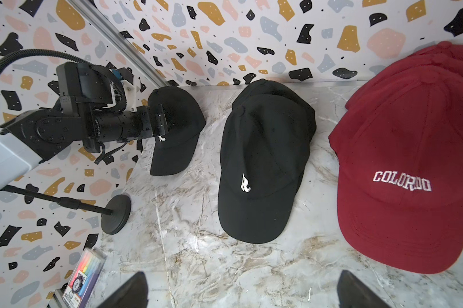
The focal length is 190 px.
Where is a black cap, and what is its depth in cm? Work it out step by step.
Location: (267, 135)
Edges: (246, 242), (275, 95)
Size in pixels = √((275 − 246)² + (242 − 95)²) = 150 px
Real size ≈ 26.3 cm
Distance = focal length × real size ÷ size in pixels = 190 × 26.3 ÷ 150 = 33.3 cm
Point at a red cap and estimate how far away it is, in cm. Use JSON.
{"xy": [417, 141], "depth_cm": 23.8}
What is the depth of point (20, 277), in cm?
53.8
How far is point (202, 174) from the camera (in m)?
0.513
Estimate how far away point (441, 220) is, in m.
0.257
